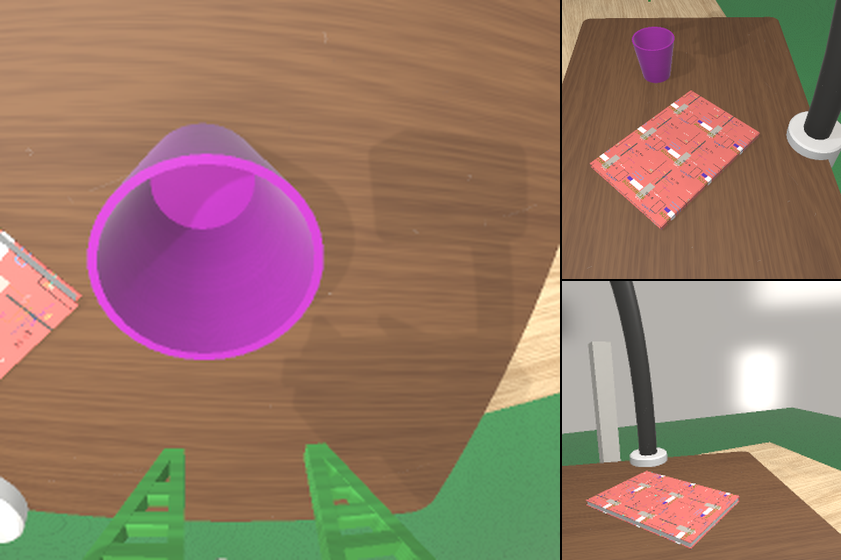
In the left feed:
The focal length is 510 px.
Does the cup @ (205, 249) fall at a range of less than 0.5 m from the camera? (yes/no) Yes.
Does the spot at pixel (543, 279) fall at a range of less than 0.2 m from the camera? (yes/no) No.
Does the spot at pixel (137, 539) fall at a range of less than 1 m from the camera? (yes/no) No.
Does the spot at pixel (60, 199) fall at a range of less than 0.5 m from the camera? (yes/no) Yes.
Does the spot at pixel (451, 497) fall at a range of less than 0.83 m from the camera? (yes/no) No.
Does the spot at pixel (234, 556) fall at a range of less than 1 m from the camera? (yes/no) No.
